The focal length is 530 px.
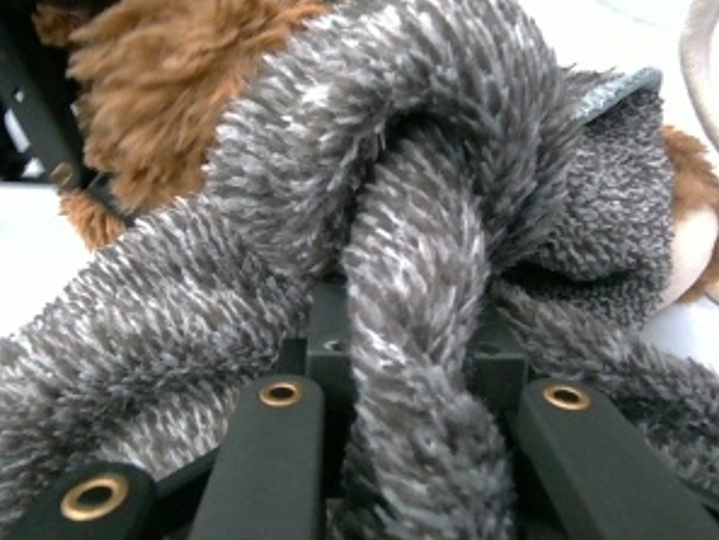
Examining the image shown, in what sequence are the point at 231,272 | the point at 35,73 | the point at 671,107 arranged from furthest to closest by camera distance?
the point at 671,107, the point at 35,73, the point at 231,272

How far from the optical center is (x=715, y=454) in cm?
9.4

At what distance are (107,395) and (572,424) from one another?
7.3cm

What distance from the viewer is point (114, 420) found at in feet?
0.299

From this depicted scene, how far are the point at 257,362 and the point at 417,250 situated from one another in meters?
0.039

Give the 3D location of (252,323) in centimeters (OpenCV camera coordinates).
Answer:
(-1.9, 1.0, 9.4)

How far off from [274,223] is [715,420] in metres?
0.083

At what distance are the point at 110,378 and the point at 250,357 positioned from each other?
0.024 m

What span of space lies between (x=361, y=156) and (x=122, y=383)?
0.184 feet

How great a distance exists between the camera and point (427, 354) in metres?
0.072

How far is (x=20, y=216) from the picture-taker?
1.042 feet

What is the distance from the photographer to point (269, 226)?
0.282 ft

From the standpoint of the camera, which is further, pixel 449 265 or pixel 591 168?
pixel 591 168

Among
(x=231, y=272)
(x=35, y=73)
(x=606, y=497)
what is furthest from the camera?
(x=35, y=73)

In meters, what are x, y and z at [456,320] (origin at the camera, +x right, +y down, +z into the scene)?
(0.014, 0.007, 0.075)

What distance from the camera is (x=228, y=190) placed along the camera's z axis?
87 mm

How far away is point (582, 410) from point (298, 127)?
55mm

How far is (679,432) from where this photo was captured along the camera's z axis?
0.094 meters

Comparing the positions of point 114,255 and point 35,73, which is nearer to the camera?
point 114,255

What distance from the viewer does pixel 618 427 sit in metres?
0.065

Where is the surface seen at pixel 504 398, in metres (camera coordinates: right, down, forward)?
(0.022, 0.019, 0.079)

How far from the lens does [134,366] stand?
0.089m
